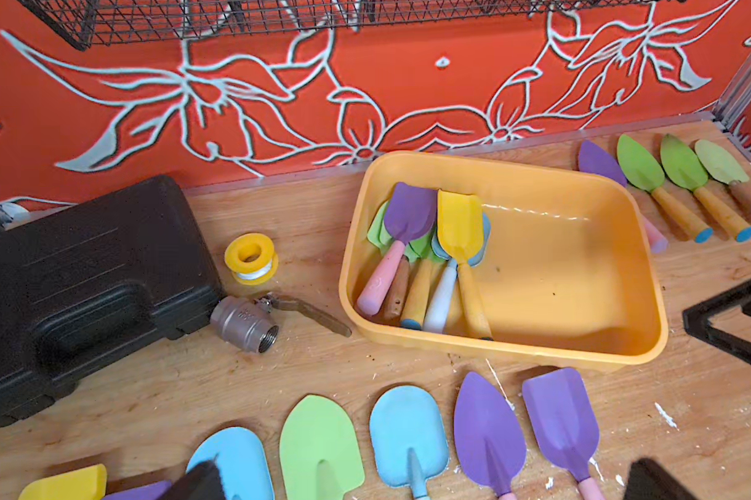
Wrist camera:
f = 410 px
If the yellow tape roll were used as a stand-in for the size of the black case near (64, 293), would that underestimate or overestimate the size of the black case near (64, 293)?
underestimate

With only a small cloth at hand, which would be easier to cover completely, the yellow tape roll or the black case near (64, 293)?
the yellow tape roll

